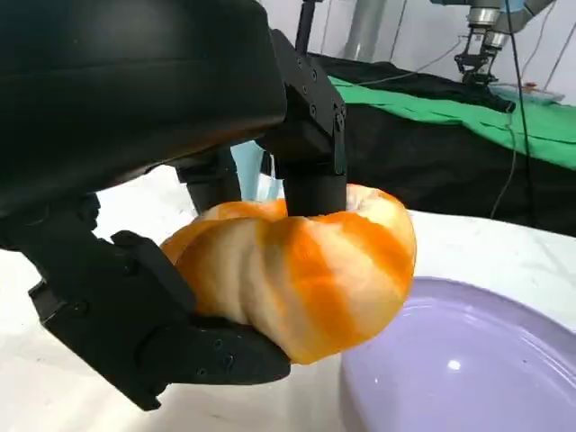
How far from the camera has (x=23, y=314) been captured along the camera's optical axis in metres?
0.235

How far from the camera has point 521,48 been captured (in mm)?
1686

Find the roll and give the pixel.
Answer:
(297, 274)

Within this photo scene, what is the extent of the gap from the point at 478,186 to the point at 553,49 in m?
1.494

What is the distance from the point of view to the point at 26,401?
185 mm

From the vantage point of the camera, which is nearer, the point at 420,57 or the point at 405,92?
the point at 405,92

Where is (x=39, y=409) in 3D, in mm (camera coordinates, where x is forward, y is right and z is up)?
(183, -132, -100)

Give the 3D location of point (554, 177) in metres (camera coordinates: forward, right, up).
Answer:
(0.654, 0.489, 0.074)

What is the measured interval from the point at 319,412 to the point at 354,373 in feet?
0.103

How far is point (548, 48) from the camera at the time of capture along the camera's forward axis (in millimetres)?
1665

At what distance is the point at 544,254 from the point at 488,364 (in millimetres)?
268

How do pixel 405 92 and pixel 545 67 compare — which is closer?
pixel 405 92

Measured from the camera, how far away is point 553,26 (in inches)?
64.13

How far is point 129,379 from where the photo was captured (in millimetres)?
84

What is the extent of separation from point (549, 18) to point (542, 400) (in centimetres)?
201.5

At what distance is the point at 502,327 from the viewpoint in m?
0.282

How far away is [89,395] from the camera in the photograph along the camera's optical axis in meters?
0.193

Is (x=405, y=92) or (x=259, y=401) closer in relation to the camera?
(x=259, y=401)
